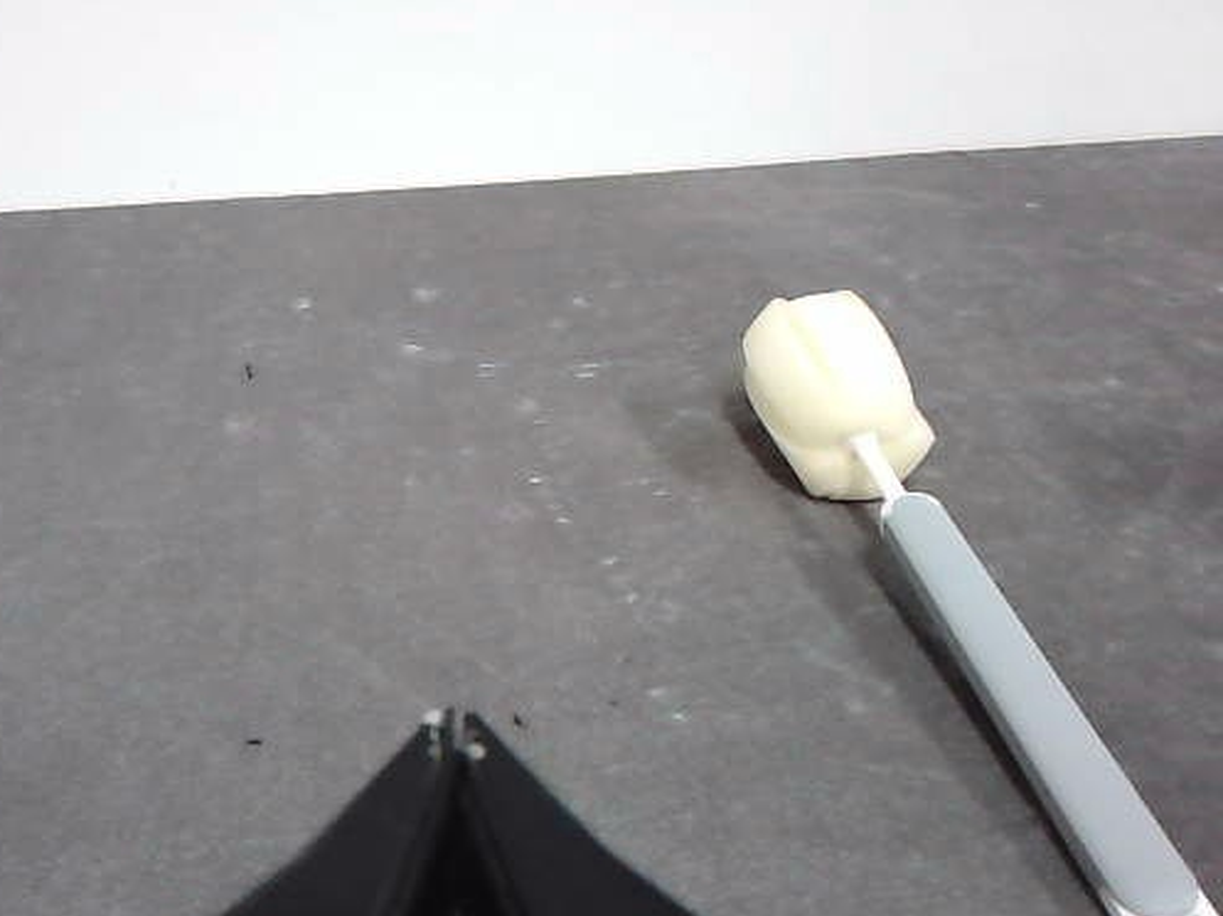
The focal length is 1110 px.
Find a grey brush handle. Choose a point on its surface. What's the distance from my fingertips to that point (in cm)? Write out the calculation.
Where the fingertips would meet: pixel (453, 752), depth: about 13.3 cm
Grey brush handle: pixel (1133, 863), depth: about 25.0 cm
Ahead = object depth - fingertip depth = 25.0 - 13.3 = 11.7 cm
Right of the fingertips: about 15.1 cm
Down from the fingertips: about 4.8 cm
Total distance = sqrt(ahead^2 + right^2 + down^2) = sqrt(11.7^2 + 15.1^2 + 4.8^2) = 19.7 cm
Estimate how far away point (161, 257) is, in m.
0.644
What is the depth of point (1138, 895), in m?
0.245
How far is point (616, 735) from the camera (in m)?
0.305
